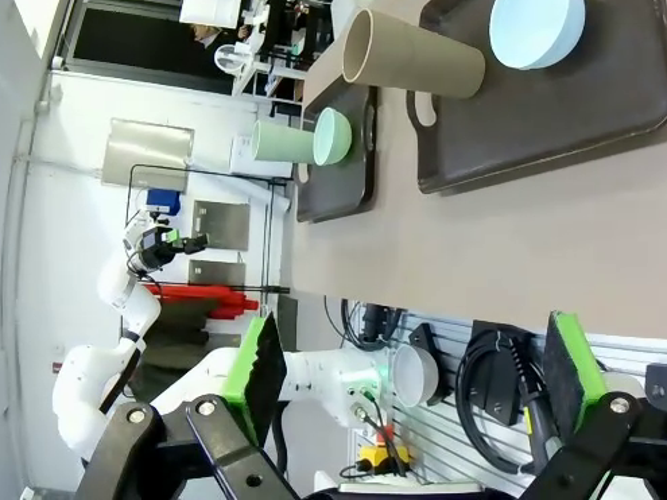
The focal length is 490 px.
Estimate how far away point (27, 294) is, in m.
3.21
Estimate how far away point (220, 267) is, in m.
4.16
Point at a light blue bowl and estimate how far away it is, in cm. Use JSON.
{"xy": [539, 8], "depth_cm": 43.8}
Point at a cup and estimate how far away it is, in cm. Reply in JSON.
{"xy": [390, 51], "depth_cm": 51.7}
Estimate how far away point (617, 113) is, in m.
0.41
